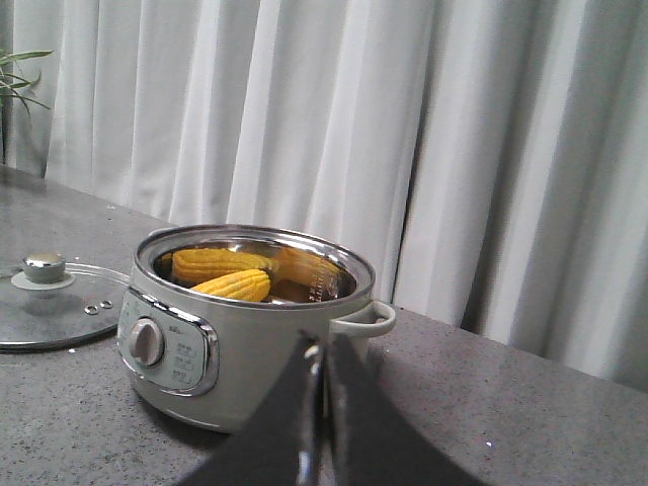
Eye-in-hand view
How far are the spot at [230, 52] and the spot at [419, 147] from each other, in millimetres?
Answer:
417 millimetres
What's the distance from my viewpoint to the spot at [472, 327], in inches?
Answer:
31.1 inches
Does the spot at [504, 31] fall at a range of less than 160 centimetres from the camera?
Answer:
yes
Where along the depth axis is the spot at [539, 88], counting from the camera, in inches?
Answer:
27.0 inches
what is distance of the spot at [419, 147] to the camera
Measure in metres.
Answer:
0.781 metres
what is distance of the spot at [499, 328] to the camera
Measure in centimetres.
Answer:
73.8 centimetres
